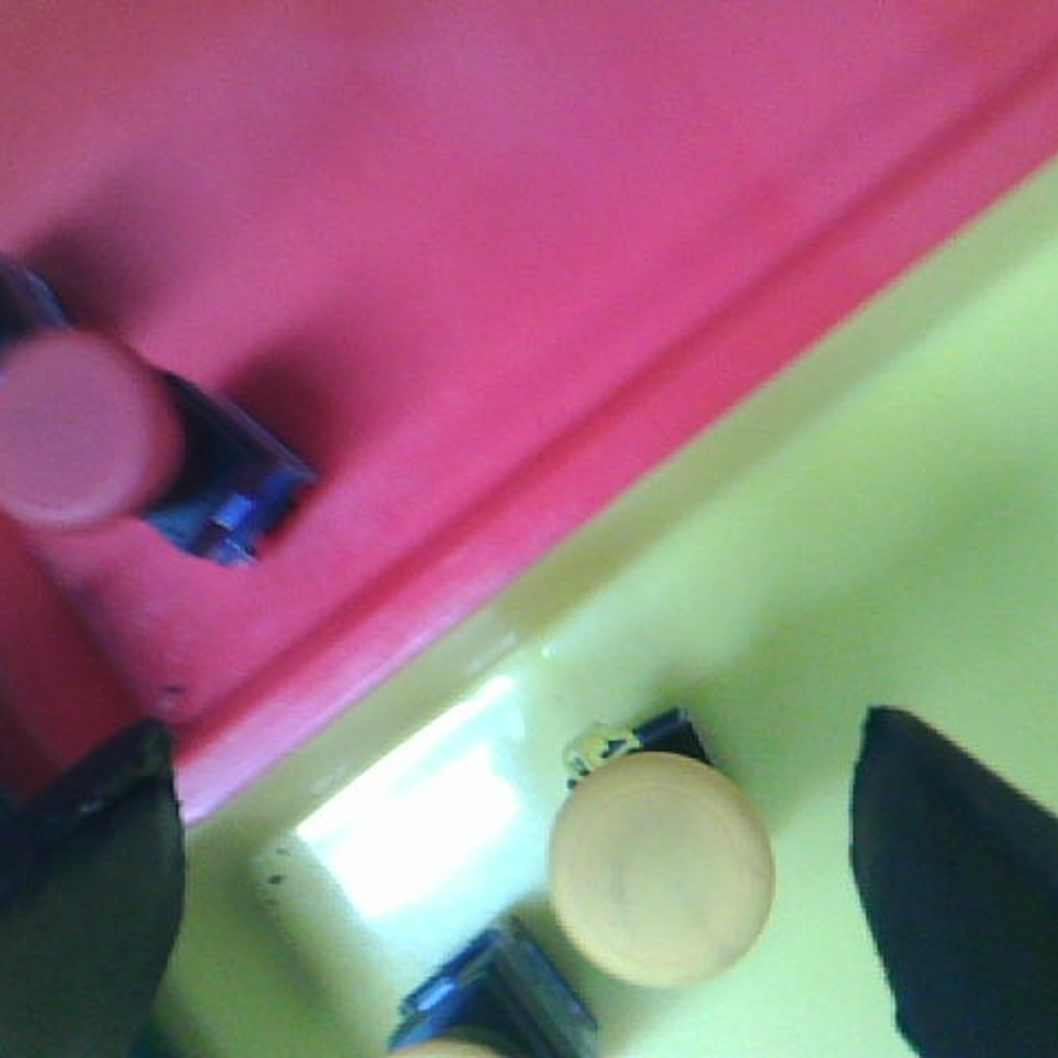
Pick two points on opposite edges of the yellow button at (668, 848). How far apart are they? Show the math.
True size: about 3.8 cm
Endpoints: (546, 877), (763, 826)
Size in pixels = sqrt((763 - 546)^2 + (877 - 826)^2) = 223 px
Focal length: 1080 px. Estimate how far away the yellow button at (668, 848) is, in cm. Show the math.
Depth = focal length * true size / size in pixels = 1080 * 3.8 / 223 = 18.4 cm
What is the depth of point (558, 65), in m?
0.274
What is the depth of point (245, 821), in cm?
25.1
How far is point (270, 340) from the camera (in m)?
0.282
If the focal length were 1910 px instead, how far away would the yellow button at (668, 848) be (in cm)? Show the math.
Depth = focal length * true size / size in pixels = 1910 * 3.8 / 223 = 32.5 cm
